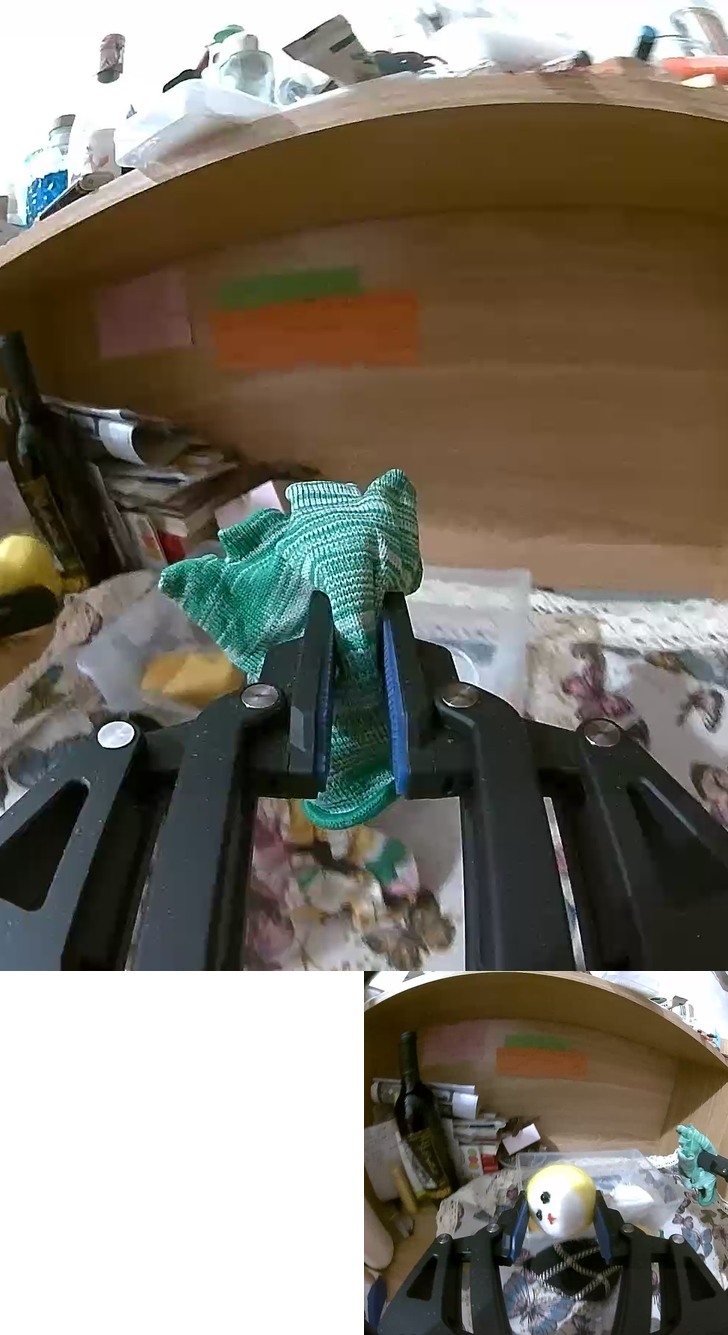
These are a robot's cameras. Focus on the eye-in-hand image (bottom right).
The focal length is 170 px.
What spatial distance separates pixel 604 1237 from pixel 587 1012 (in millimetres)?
292

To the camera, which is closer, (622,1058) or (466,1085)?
(466,1085)

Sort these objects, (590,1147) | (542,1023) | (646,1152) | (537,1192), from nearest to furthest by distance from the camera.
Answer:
1. (537,1192)
2. (542,1023)
3. (590,1147)
4. (646,1152)

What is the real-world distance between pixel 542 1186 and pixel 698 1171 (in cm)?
16.9

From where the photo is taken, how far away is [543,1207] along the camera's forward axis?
0.098 m

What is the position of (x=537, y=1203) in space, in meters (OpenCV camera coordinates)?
(-0.006, 0.031, 0.102)

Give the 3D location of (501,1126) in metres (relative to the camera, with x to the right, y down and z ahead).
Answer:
(-0.077, -0.045, 0.285)

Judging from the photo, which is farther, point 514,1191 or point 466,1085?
point 514,1191

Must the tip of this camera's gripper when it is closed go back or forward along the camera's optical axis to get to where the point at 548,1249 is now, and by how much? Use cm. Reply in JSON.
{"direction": "forward", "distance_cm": 5.4}

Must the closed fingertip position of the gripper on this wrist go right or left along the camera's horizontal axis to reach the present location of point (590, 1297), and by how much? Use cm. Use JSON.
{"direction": "right", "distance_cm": 3.4}

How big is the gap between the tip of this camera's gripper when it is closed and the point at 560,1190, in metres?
0.038

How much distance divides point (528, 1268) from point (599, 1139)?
1.249 ft

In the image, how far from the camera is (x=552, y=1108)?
397 mm

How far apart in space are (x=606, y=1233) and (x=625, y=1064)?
0.431 m

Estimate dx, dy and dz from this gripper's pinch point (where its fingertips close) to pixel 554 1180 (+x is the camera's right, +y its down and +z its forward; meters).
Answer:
(-0.006, -0.018, -0.030)

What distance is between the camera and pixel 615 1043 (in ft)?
1.086

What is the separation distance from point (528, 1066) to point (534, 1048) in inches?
1.61

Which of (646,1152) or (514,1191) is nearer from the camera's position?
(514,1191)

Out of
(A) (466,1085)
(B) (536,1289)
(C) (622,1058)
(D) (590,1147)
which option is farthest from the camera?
(D) (590,1147)

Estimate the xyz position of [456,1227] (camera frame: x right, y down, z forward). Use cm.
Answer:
(-14.3, 11.6, 22.6)

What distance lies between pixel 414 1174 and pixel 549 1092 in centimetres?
32.8

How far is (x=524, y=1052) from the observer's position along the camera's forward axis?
318mm

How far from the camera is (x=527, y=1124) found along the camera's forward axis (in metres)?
0.342

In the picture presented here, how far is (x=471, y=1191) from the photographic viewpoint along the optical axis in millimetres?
237

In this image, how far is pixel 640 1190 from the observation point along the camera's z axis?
9.74 inches

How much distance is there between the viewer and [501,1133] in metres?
0.330

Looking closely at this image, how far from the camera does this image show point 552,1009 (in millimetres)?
204
